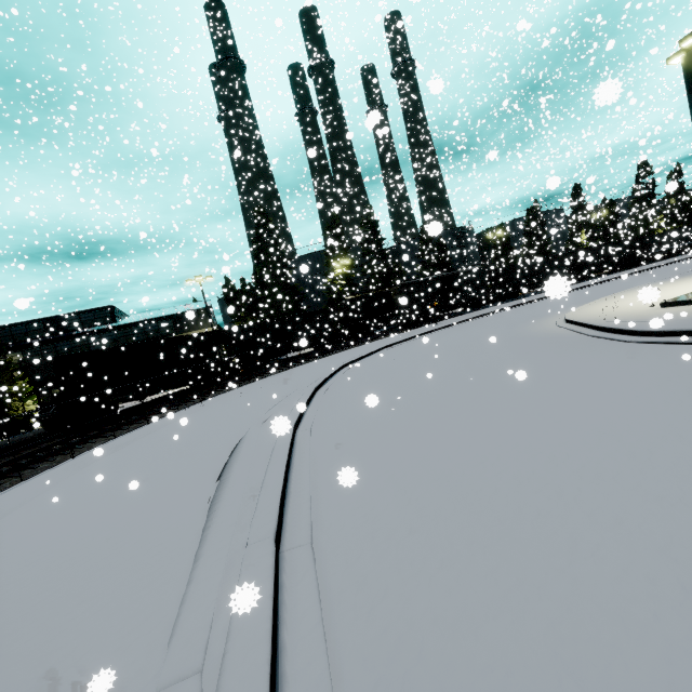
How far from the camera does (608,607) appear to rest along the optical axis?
2.58 meters

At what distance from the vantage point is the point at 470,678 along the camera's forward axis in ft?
7.68

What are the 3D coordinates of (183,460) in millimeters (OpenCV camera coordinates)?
(-3928, 2753, 8352)

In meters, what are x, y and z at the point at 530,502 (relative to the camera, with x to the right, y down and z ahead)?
(2.14, 1.82, 4.02)

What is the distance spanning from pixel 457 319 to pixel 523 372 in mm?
29498

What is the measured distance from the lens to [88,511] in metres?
6.45

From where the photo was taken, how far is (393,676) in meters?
2.47

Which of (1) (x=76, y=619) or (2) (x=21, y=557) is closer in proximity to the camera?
(1) (x=76, y=619)

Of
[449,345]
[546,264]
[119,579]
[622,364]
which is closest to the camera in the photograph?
[119,579]

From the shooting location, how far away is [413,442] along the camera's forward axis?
6613mm

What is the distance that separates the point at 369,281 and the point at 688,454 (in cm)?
4563

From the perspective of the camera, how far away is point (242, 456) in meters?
7.30

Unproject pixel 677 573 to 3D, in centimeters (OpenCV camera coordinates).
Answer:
(261, 179, 272)

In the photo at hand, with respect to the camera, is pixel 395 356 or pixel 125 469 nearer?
pixel 125 469

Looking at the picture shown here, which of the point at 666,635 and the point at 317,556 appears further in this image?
the point at 317,556

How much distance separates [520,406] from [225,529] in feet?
19.5

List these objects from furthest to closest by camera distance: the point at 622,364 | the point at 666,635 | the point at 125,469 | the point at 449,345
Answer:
the point at 449,345 → the point at 125,469 → the point at 622,364 → the point at 666,635

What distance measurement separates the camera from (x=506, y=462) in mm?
5043

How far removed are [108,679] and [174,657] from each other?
1.44ft

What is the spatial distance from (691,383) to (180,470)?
1013 centimetres

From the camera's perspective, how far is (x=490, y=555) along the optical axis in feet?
11.0

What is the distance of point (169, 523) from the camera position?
16.9 ft

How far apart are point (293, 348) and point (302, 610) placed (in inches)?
1234
